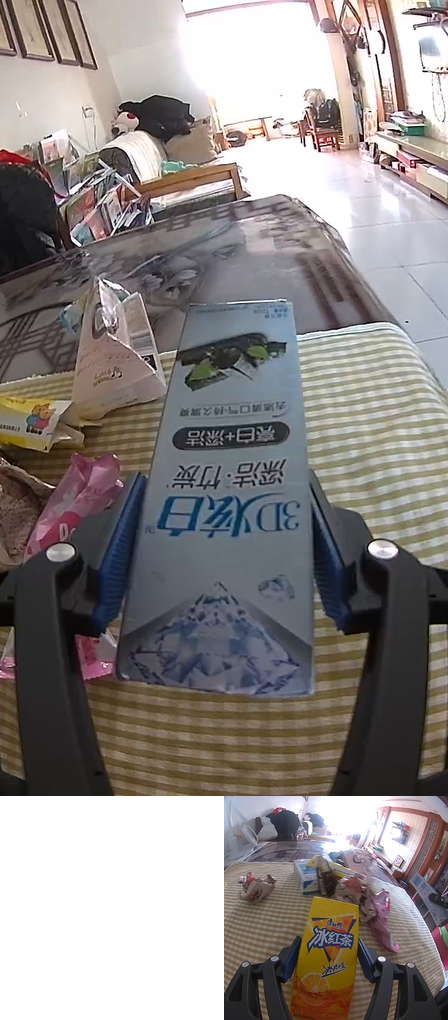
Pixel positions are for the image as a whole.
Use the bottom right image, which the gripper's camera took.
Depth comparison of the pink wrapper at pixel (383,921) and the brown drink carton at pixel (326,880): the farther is the brown drink carton.
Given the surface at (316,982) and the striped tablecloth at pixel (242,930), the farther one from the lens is the striped tablecloth at pixel (242,930).
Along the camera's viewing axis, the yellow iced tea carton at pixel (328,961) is 8.4cm out.
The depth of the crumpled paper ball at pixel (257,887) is 15.3cm.
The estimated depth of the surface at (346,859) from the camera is 33.2cm.
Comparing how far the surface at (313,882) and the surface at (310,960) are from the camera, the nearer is the surface at (310,960).
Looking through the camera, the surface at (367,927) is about 19.8cm away.
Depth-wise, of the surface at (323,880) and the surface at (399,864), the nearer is the surface at (323,880).
